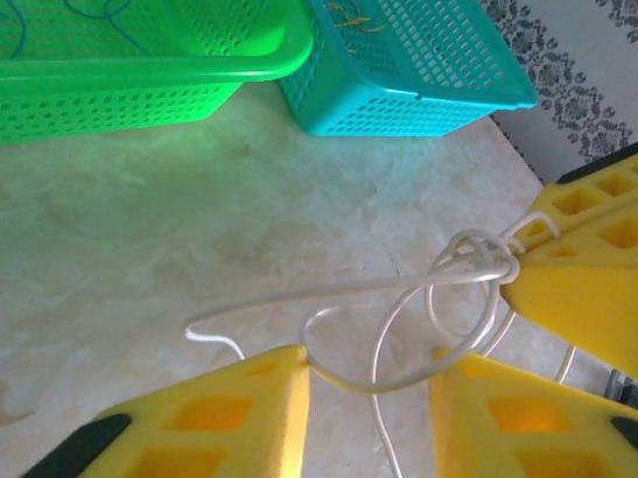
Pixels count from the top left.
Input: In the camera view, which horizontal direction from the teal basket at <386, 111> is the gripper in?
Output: left
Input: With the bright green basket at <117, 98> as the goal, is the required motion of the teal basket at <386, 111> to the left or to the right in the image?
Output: left
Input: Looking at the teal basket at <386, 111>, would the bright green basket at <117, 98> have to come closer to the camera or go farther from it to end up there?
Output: farther
